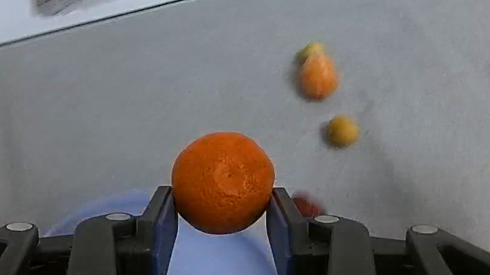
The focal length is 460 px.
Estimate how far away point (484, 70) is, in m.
0.45
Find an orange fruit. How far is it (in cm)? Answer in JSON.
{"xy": [318, 76], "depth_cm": 41.6}
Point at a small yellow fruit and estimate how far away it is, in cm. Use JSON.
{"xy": [341, 131], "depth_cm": 38.7}
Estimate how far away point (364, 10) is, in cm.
51.1
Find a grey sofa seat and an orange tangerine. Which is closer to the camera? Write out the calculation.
Grey sofa seat: at (450, 46), depth ≈ 47.5 cm
Orange tangerine: at (222, 181), depth ≈ 13.3 cm
Comparison: 13.3 < 47.5
Closer to the camera: orange tangerine
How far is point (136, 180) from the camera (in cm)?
36.6
